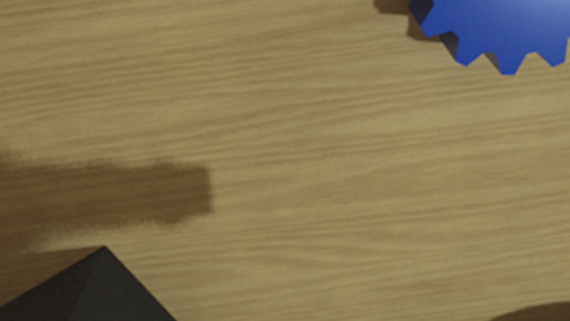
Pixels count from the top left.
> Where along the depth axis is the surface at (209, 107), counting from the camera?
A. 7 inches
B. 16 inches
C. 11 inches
A.
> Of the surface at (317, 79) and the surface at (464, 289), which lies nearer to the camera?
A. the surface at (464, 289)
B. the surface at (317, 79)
B.
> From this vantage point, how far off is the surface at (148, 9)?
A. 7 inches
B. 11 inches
A.
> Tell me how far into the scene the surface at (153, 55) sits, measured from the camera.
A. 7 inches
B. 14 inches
A.
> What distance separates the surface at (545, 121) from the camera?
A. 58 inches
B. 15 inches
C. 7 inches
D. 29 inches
C.
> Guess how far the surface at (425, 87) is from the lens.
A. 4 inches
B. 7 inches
B.
